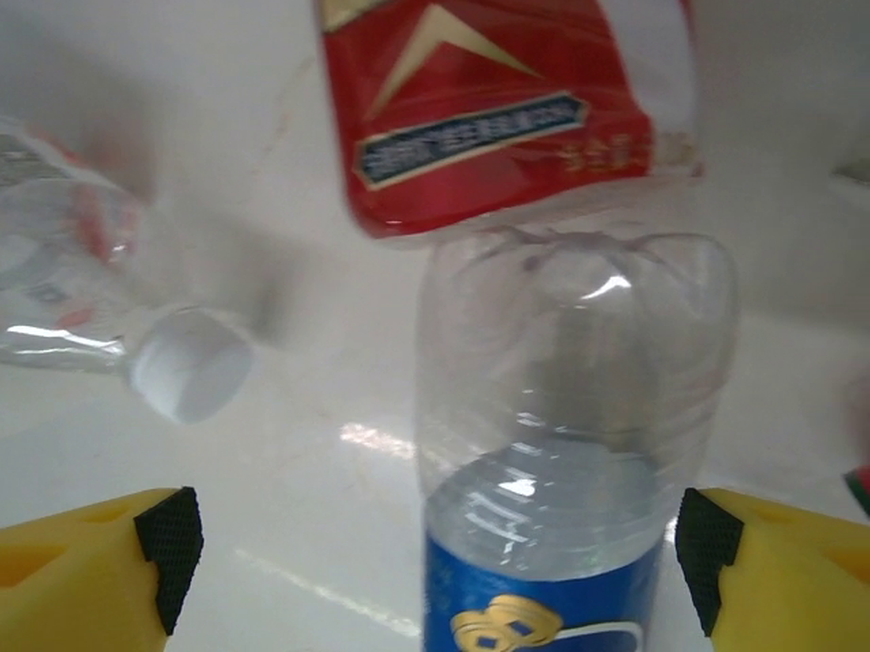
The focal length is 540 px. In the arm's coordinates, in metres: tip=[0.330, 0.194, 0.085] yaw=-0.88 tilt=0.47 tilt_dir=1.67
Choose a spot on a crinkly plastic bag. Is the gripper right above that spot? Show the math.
Crinkly plastic bag: pixel (494, 112)
Spot straight below the gripper: (463, 486)
Error right in the image ≈ 0.006 m
Error up in the image ≈ 0.068 m
Image right, in the arm's axes = (cos(yaw), sin(yaw)) = (cos(-0.88), sin(-0.88)) = (0.637, -0.771)
Image up, in the arm's axes = (-sin(yaw), cos(yaw)) = (0.771, 0.637)
Move = error right × image right + error up × image up = 0.006 × (0.637, -0.771) + 0.068 × (0.771, 0.637) = (0.056, 0.039) m
Goal = tip + move = (0.330, 0.194) + (0.056, 0.039) = (0.386, 0.233) m
Length of the move = √(0.056² + 0.039²) = 0.068 m
Lined up (within 0.02 m)? 0.068 ≥ 0.02, so no
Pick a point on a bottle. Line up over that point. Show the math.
Bottle: pixel (91, 272)
Spot straight below the gripper: (463, 486)
Error right in the image ≈ -0.122 m
Error up in the image ≈ 0.035 m
Image right, in the arm's axes = (cos(yaw), sin(yaw)) = (cos(-0.88), sin(-0.88)) = (0.637, -0.771)
Image up, in the arm's axes = (-sin(yaw), cos(yaw)) = (0.771, 0.637)
Move = error right × image right + error up × image up = -0.122 × (0.637, -0.771) + 0.035 × (0.771, 0.637) = (-0.051, 0.116) m
Goal = tip + move = (0.330, 0.194) + (-0.051, 0.116) = (0.279, 0.310) m
Length of the move = √((-0.051)² + 0.116²) = 0.127 m
Lined up before moving (within 0.02 m)? 0.127 ≥ 0.02, so no
